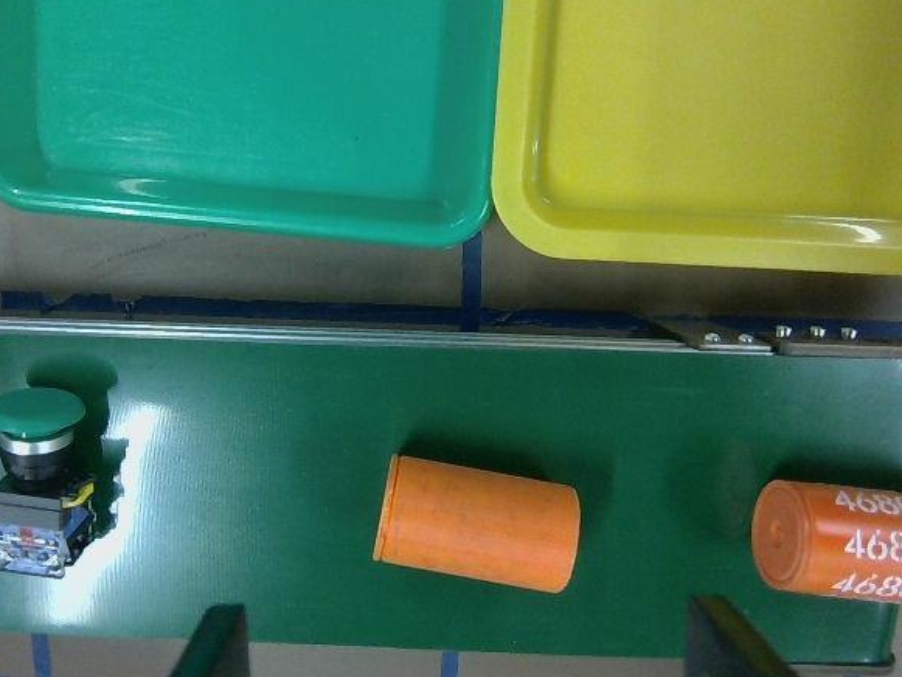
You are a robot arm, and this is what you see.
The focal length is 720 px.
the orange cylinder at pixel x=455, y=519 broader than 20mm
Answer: yes
